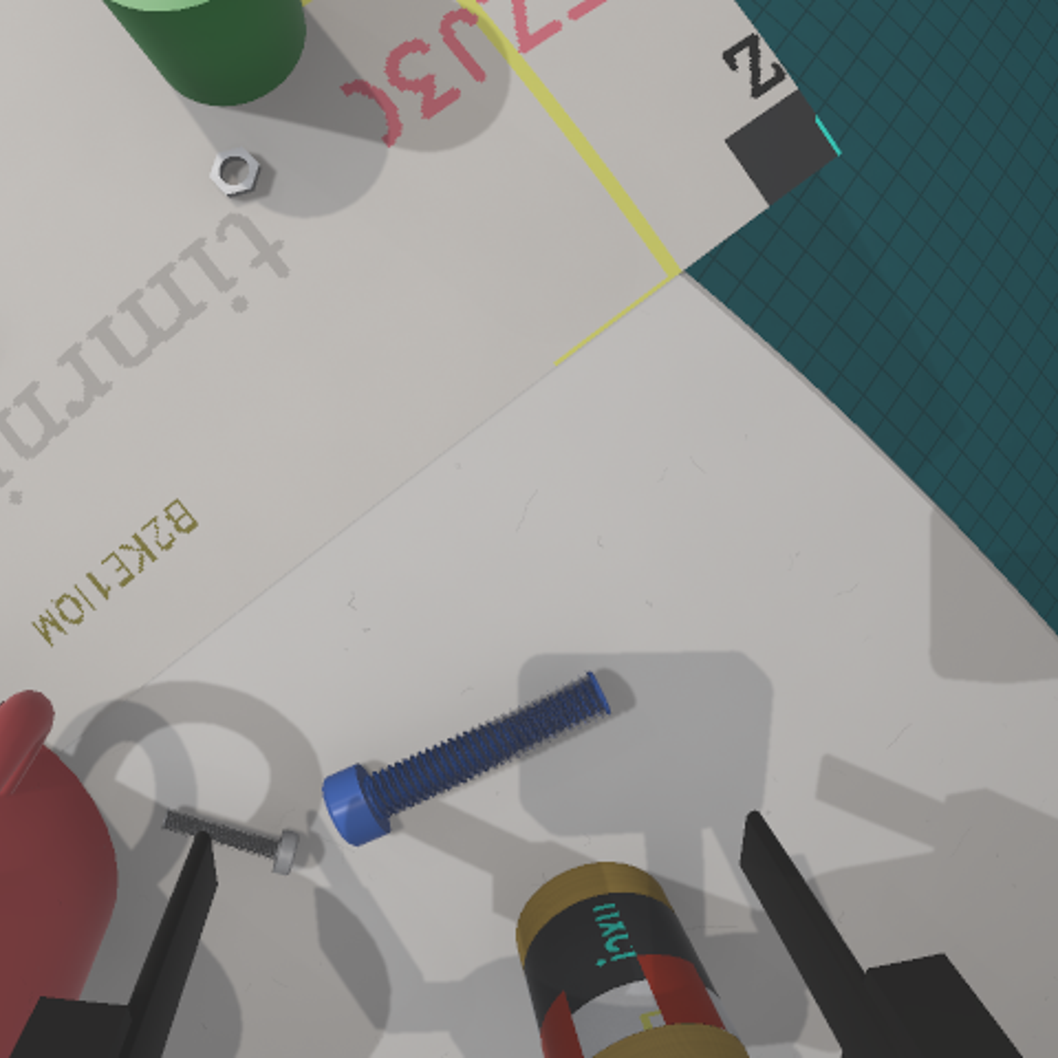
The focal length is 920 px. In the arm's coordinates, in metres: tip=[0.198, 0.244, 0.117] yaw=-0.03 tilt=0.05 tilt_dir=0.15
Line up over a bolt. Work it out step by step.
Bolt: at (450, 761)
Going straight down, the gripper lands at: (458, 748)
Error right in the picture ≈ -0.002 m
Error up in the picture ≈ -0.002 m
Picture right, in the arm's axes = (cos(yaw), sin(yaw)) = (cos(-0.03), sin(-0.03)) = (1.000, -0.030)
Picture up, in the arm's axes = (-sin(yaw), cos(yaw)) = (0.030, 1.000)
Move = error right × picture right + error up × picture up = -0.002 × (1.000, -0.030) + (-0.002) × (0.030, 1.000) = (-0.002, -0.002) m
Goal = tip + move = (0.198, 0.244) + (-0.002, -0.002) = (0.196, 0.242) m
Distance to move = √((-0.002)² + (-0.002)²) = 0.003 m
Already lined up (within 0.02 m)? 0.003 < 0.02, so yes
